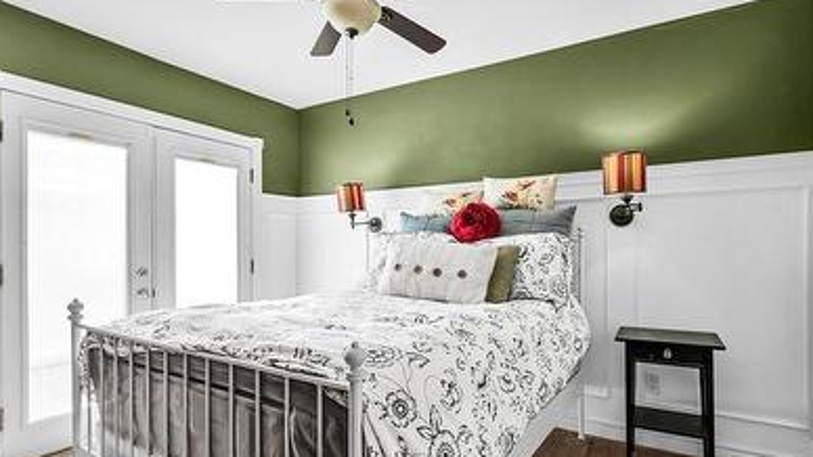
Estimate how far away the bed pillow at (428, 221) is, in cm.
308.4
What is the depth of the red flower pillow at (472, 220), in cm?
276.2
